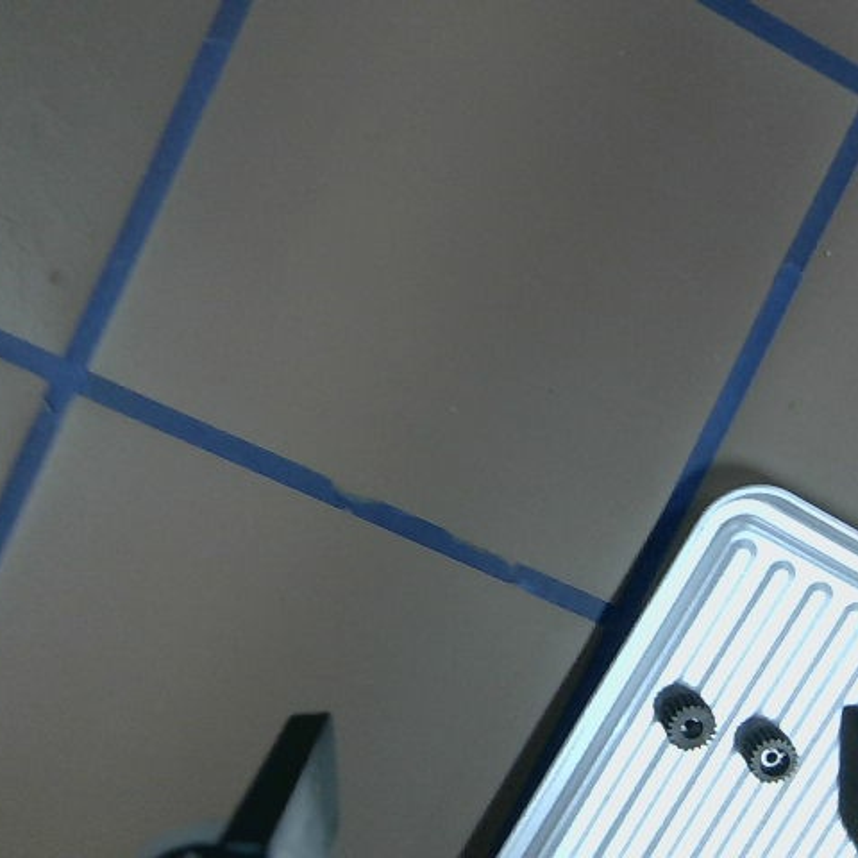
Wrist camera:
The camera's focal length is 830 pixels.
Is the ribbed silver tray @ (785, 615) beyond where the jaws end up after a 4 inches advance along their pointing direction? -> Yes.
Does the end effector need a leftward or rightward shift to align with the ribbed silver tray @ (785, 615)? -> Right.
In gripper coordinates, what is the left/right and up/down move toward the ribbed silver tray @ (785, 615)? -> Right: 4.0 inches, down: 1.7 inches.
